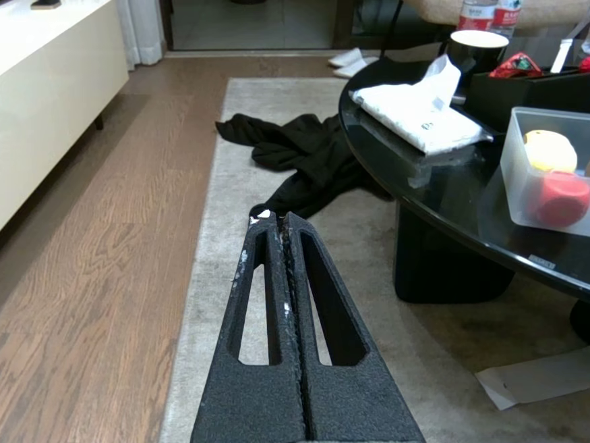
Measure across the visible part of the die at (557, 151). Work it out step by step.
Physical size ≈ 5.6 cm
Endpoints: (526, 151), (575, 151)
Size in pixels = 575 − 526 = 49 px
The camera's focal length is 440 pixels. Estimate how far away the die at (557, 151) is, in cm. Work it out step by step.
Depth = focal length × physical size / size in pixels = 440 × 5.6 / 49 = 50.3 cm
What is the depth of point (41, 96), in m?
1.16
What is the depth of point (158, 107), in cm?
178.2
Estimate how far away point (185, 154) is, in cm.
149.2
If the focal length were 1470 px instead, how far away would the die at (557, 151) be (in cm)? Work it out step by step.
Depth = focal length × physical size / size in pixels = 1470 × 5.6 / 49 = 168.0 cm
